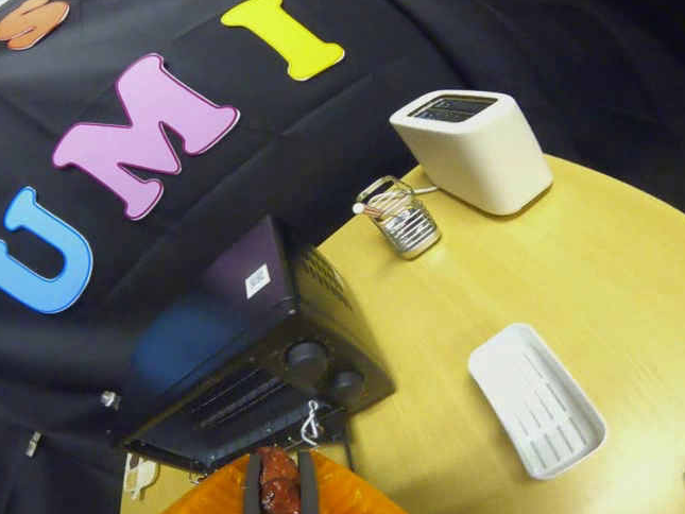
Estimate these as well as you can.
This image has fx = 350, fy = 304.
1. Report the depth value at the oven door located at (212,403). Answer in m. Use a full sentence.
The depth of the oven door located at (212,403) is 0.444 m.
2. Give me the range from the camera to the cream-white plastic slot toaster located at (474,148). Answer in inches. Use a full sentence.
Along the camera's viewing axis, the cream-white plastic slot toaster located at (474,148) is 15.4 in out.
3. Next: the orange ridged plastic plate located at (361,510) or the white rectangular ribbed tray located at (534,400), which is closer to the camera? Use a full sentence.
Comparing how far the orange ridged plastic plate located at (361,510) and the white rectangular ribbed tray located at (534,400) are from the camera, the nearer is the orange ridged plastic plate.
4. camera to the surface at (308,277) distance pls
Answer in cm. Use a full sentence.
Seen from the camera, the surface at (308,277) lies at a depth of 35.7 cm.
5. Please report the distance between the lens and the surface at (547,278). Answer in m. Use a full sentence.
Looking through the camera, the surface at (547,278) is about 0.362 m away.
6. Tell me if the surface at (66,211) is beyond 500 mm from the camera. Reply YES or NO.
YES
